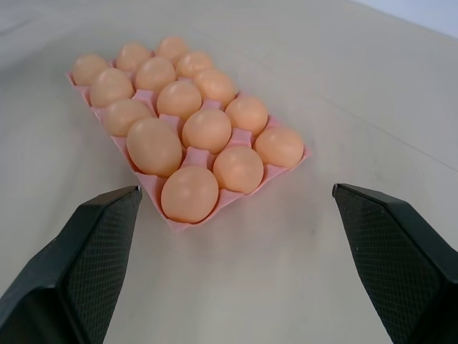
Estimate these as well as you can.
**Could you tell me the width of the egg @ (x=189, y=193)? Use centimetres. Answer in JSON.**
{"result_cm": 4.0}

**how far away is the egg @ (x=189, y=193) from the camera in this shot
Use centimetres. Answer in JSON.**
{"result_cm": 19.6}

